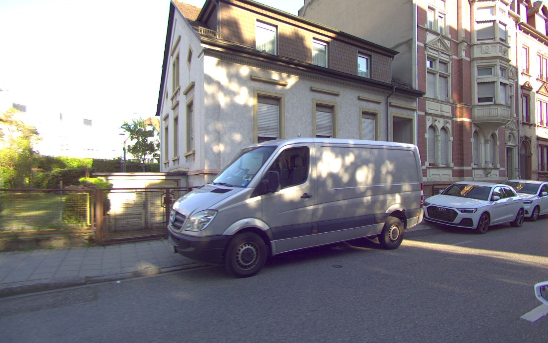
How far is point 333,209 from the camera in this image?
212 inches

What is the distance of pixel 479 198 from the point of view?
8498 mm

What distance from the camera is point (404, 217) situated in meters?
6.49

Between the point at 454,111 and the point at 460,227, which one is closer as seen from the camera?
the point at 460,227

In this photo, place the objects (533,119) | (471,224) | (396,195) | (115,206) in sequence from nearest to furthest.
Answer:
(396,195), (471,224), (115,206), (533,119)

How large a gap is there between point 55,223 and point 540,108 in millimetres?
35003

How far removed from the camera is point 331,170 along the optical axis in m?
5.35

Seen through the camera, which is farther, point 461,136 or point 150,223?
point 461,136

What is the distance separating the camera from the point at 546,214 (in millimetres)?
12431

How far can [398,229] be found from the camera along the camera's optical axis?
256 inches

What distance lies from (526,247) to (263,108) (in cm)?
869

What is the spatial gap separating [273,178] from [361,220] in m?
2.31

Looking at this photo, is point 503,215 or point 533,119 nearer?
point 503,215

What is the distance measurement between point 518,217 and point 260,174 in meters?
10.3

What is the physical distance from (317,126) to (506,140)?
720 inches

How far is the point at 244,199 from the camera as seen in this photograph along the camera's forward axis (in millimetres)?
4414

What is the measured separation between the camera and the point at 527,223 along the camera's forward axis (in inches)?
378

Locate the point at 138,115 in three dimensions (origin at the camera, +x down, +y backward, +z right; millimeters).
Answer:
(-4425, -22427, -11004)

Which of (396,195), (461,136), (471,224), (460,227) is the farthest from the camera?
(461,136)

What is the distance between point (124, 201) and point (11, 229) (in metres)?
5.02

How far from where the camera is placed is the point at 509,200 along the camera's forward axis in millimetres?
9279

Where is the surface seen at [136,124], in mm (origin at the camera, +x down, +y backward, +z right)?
(-3760, -22534, -11238)

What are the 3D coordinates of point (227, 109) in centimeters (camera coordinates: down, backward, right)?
(-223, -1015, -177)
